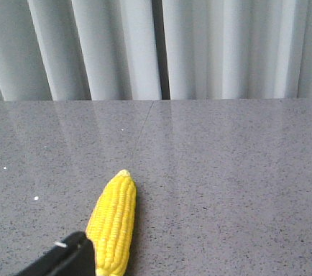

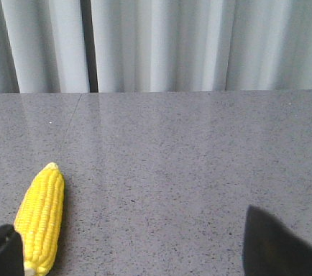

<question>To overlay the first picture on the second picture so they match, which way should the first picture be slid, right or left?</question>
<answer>left</answer>
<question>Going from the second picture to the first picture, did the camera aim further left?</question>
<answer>yes</answer>
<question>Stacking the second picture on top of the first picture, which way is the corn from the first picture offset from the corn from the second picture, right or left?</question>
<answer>right</answer>
